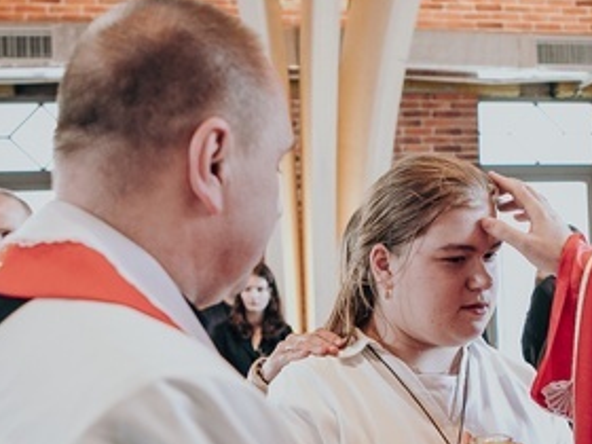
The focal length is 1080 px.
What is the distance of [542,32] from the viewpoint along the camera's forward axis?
10.1 m

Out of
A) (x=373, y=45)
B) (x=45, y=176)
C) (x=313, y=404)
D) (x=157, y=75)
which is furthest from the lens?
(x=45, y=176)

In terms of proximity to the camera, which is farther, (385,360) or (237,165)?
(385,360)

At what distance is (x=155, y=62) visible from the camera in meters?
1.29

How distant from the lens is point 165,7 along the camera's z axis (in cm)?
133

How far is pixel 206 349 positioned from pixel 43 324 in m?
0.16

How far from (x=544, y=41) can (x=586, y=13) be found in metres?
0.90

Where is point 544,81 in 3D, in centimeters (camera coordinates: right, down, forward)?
(242, -138, 1041)

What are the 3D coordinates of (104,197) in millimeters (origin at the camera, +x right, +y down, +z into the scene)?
(-215, -25, 1288)

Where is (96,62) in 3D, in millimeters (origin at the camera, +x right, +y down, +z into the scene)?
(-223, -180, 1305)

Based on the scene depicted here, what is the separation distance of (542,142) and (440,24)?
1.51m

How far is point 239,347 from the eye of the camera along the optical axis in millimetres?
5720

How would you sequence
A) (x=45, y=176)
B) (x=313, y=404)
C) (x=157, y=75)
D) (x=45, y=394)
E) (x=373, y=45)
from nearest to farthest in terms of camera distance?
1. (x=45, y=394)
2. (x=157, y=75)
3. (x=313, y=404)
4. (x=373, y=45)
5. (x=45, y=176)

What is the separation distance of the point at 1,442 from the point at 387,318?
1149 millimetres

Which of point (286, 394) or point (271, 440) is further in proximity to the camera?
point (286, 394)

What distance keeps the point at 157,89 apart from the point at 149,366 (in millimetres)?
377

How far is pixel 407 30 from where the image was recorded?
324 inches

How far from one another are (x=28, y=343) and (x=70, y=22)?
347 inches

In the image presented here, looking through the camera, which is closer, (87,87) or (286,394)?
(87,87)

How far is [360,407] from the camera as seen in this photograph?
1.97 meters

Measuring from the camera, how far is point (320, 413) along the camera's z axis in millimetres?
1947

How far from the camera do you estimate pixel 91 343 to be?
1086 millimetres

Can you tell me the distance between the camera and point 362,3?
344 inches
